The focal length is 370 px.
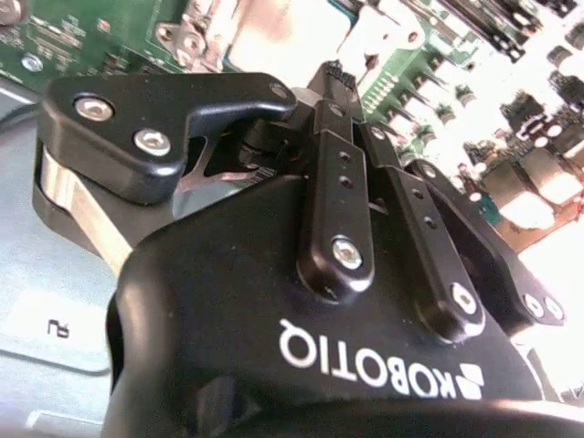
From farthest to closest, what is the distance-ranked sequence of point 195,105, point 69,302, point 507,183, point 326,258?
point 507,183 > point 69,302 > point 195,105 > point 326,258

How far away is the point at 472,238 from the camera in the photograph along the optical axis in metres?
0.098

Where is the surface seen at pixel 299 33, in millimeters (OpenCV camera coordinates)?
(3, -78, 151)

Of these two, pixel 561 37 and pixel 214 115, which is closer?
pixel 214 115

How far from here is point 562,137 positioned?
0.184 m

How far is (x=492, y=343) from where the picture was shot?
72 millimetres

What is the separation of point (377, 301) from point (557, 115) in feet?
0.575

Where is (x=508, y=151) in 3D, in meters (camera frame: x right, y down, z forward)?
(0.118, -0.037, 0.197)

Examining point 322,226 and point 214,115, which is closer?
point 322,226

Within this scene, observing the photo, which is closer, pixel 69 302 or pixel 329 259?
pixel 329 259

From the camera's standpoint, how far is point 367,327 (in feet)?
0.201

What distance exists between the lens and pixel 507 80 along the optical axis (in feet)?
0.559

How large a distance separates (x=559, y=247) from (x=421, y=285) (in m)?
0.159

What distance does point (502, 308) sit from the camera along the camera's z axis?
0.085m

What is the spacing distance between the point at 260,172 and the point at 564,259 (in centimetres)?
16.6

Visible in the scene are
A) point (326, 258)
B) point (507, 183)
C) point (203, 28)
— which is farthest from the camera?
point (507, 183)

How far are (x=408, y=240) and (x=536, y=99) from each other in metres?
0.148

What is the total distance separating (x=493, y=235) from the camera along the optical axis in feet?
0.335

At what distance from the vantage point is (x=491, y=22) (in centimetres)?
14.9

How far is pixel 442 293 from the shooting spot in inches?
2.63

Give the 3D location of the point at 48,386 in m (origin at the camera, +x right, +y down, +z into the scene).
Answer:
(-0.078, 0.053, 0.114)

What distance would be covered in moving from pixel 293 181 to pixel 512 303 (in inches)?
2.27
